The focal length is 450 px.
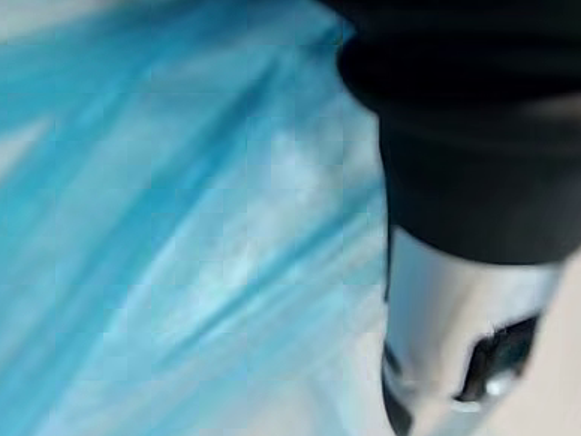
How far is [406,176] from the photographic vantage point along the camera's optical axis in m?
0.07

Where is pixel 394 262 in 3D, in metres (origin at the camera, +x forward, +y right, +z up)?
(0.089, 0.020, -0.008)

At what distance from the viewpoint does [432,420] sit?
10.2 centimetres

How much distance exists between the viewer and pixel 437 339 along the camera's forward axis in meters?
0.09

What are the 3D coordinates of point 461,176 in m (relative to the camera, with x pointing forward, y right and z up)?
(0.067, 0.025, 0.006)

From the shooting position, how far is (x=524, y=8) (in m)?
0.05

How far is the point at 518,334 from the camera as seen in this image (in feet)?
0.29

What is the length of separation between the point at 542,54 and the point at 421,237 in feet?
0.11

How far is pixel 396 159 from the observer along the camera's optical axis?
73 mm

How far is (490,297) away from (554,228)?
0.65 inches

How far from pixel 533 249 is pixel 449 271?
0.01 metres

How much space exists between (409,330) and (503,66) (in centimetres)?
5.5

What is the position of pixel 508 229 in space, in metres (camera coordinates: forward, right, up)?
(0.071, 0.032, -0.002)

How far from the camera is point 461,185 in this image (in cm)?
6.8

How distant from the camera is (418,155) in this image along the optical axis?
69mm

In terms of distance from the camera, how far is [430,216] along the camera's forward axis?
7.5 centimetres
